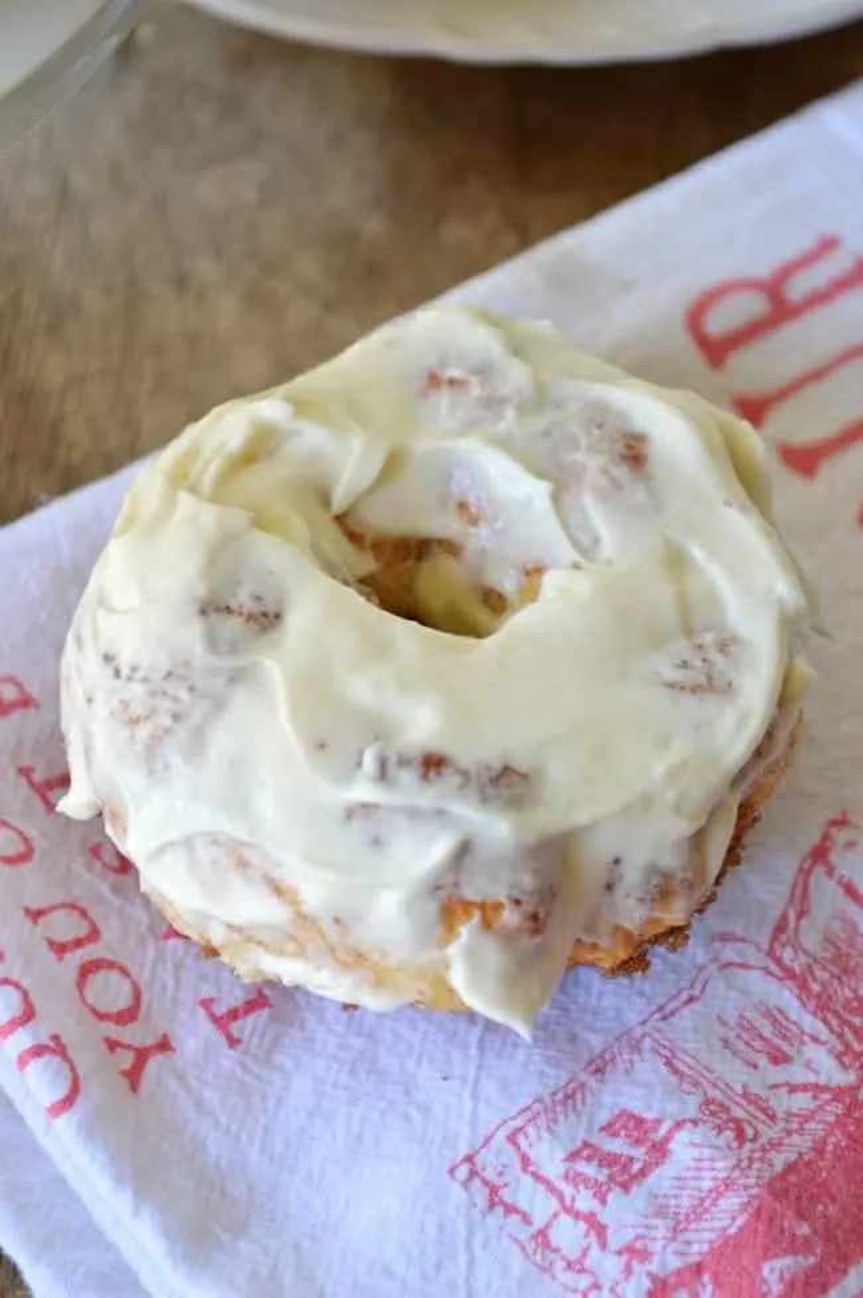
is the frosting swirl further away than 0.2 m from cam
Yes

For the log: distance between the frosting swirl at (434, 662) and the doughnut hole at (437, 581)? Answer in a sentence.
The segment joining the frosting swirl at (434, 662) and the doughnut hole at (437, 581) has a length of 0.024 m.

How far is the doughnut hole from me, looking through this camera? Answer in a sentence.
In this image, the depth of the doughnut hole is roughly 0.281 m.

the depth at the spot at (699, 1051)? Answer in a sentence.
The distance between the lens and the spot at (699, 1051) is 0.273 m.

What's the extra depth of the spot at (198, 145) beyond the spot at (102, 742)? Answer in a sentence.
Seen from the camera, the spot at (198, 145) lies further off than the spot at (102, 742) by about 0.108 m.

